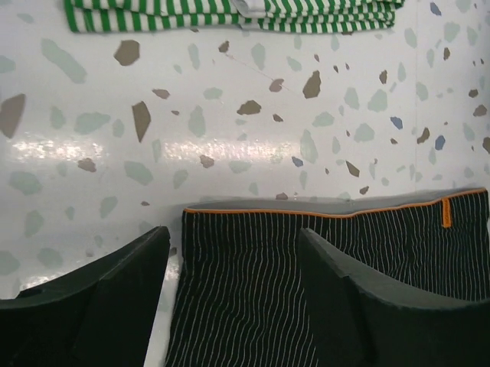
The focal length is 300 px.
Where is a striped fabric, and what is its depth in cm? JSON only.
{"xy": [89, 15], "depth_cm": 18.1}
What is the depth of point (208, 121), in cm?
21.6
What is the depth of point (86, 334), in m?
0.07
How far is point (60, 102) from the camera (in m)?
0.19
